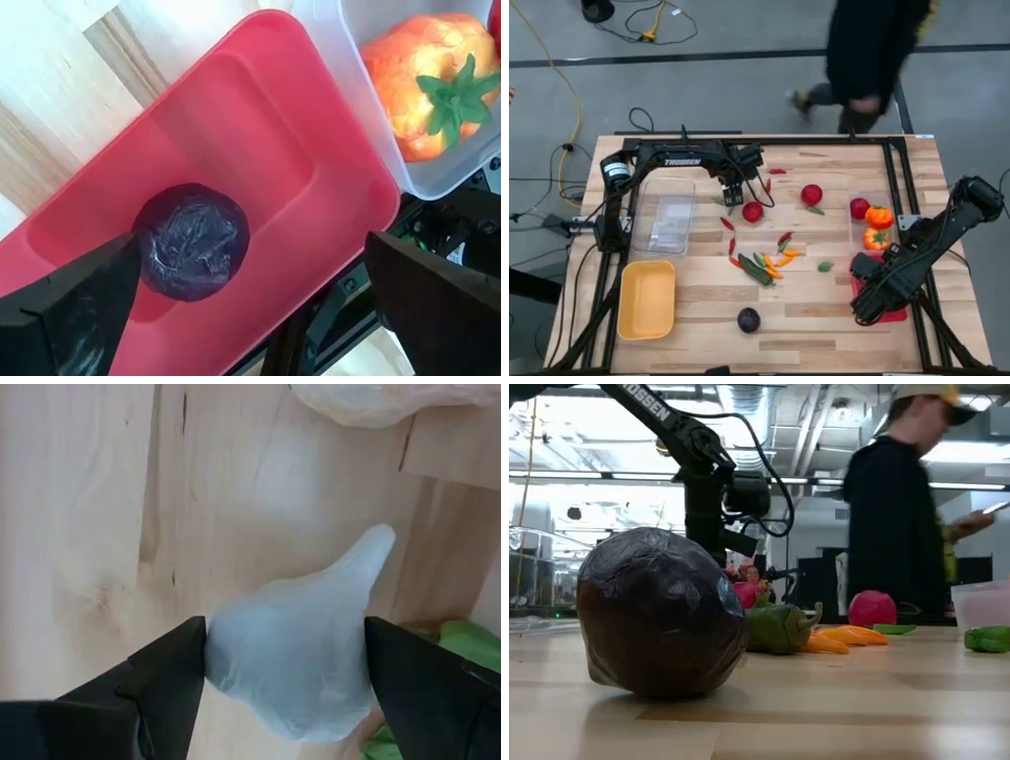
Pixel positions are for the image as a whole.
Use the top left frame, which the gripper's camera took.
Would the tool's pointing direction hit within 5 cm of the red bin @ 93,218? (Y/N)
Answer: N
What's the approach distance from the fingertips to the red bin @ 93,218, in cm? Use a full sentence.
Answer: Measured along the approach axis, the fingertips are short of the red bin @ 93,218 by 8.6 cm.
